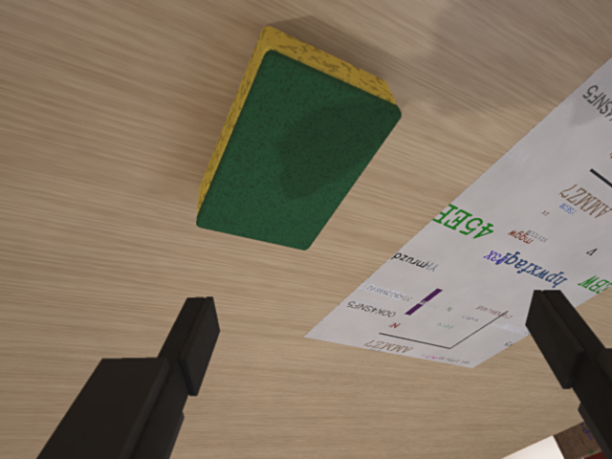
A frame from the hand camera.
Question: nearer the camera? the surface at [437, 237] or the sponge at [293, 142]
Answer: sponge at [293, 142]

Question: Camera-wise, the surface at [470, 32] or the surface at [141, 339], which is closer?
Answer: surface at [470, 32]

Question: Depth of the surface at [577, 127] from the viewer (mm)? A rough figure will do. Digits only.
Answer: 204

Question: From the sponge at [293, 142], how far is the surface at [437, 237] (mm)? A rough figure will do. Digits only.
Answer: 136

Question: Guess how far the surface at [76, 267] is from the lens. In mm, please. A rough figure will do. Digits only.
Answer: 239

